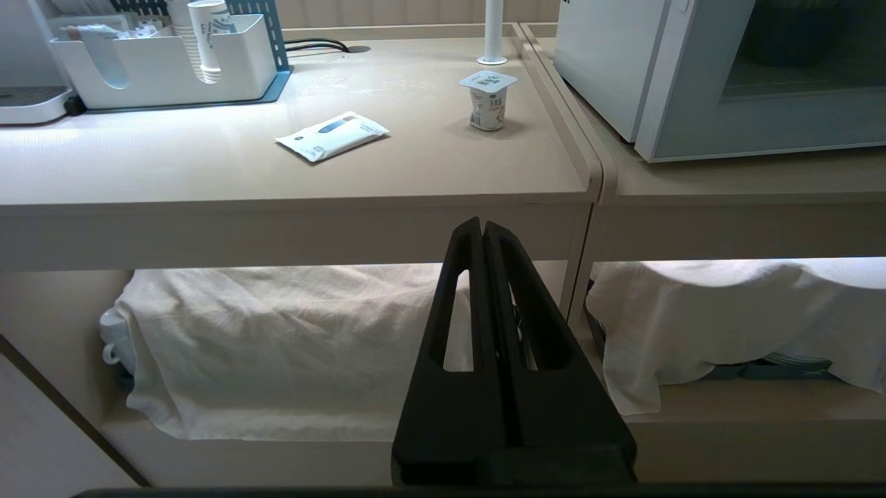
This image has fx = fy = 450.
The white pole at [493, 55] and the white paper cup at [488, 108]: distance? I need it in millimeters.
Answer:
318 millimetres
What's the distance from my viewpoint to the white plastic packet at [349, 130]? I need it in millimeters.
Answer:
612 millimetres
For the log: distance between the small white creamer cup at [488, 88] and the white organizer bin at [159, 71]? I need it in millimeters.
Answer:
508 millimetres
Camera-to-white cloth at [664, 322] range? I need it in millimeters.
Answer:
775 millimetres
